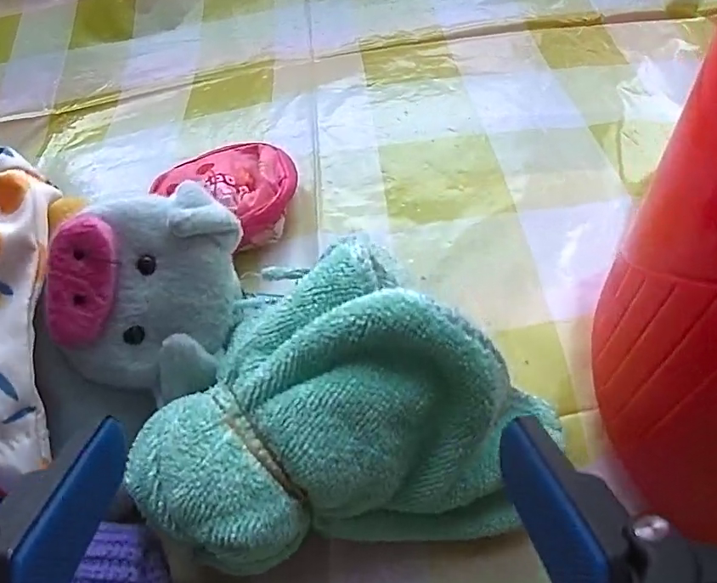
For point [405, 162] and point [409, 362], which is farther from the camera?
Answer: Point [405, 162].
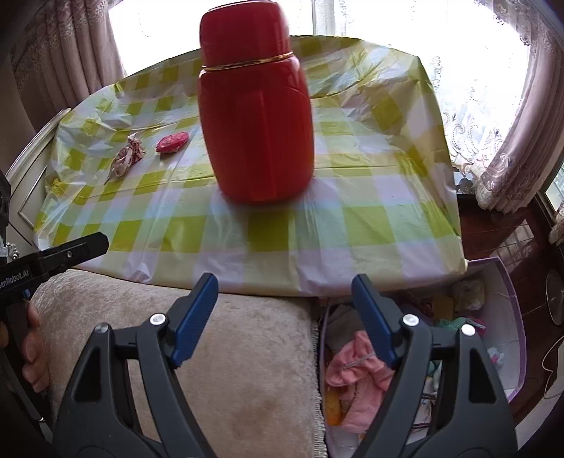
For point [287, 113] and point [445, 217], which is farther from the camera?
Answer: Point [445, 217].
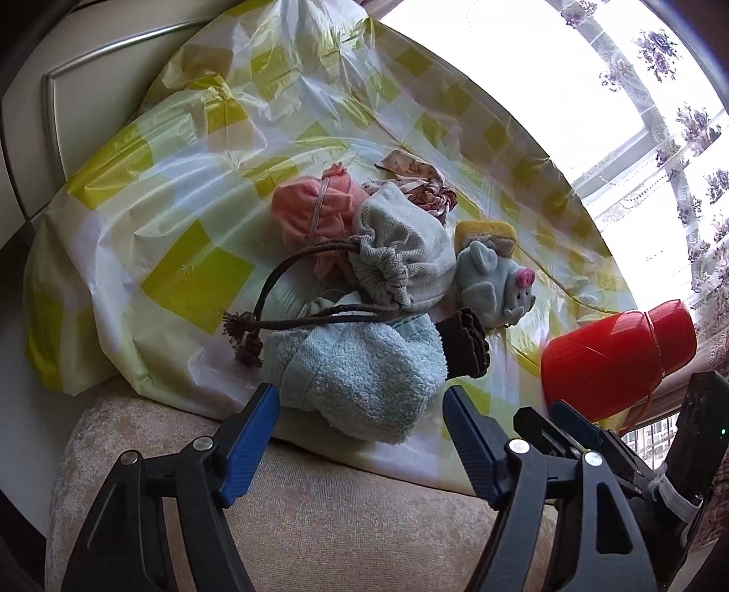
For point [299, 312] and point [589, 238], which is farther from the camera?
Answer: Point [589, 238].
